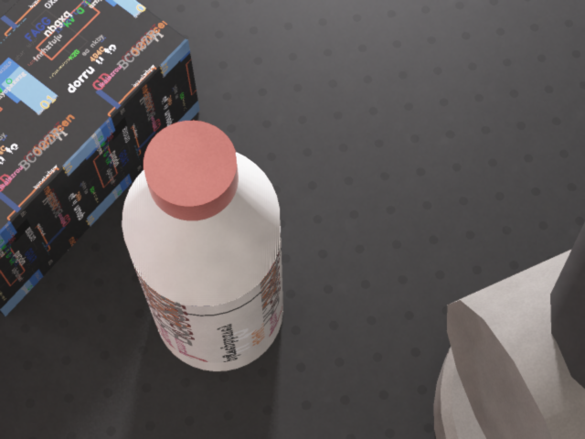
(1) How much is the distance from the point at x=572, y=402 to the bottle at x=207, y=247? Report lengths in meters. Just the number.
Solution: 0.129
(2) Guess how far the point at x=168, y=145 is from the lens. Report lengths in meters. Just the number.
Solution: 0.401
(3) I need the depth offset of the point at x=125, y=176 relative to the point at x=572, y=402, please. Report lengths in meters. Just the number.
Solution: 0.170
(4) the bottle at x=207, y=247 vs the point at x=31, y=204, which is further away
Solution: point at x=31, y=204
